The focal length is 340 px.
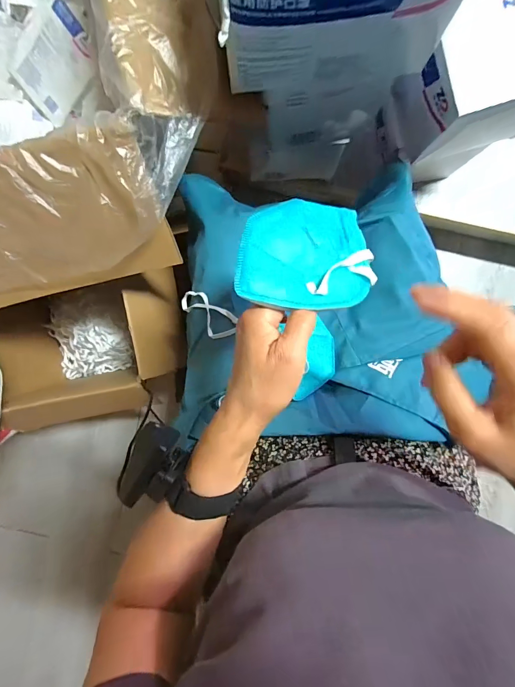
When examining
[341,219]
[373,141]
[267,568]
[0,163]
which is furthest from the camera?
[373,141]

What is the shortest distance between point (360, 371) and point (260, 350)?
0.732 ft

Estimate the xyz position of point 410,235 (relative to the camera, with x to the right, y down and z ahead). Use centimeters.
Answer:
(20.2, -14.3, 45.3)

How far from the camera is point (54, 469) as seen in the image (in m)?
0.939

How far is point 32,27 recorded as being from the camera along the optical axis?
563 mm

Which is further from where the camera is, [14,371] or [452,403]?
[14,371]

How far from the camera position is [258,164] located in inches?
29.00

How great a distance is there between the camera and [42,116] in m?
0.625

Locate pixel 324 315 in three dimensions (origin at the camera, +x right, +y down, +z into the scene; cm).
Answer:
(9.6, -4.0, 49.1)

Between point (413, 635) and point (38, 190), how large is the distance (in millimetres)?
567

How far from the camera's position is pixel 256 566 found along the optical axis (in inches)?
8.90

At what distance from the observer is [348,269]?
28.8 cm

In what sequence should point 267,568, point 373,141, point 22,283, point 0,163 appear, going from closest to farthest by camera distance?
point 267,568
point 0,163
point 22,283
point 373,141

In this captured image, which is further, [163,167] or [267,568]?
[163,167]

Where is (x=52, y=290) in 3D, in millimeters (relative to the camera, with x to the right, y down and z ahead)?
(-322, -84, 538)

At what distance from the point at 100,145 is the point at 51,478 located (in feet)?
2.903

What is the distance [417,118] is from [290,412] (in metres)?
0.602

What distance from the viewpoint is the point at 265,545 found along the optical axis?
238 millimetres

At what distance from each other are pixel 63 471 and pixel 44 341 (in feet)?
1.195

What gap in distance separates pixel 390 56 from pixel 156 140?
0.317 metres

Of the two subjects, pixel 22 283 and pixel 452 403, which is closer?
pixel 452 403

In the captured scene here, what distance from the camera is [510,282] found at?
922mm

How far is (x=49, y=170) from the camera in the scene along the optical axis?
1.405 feet
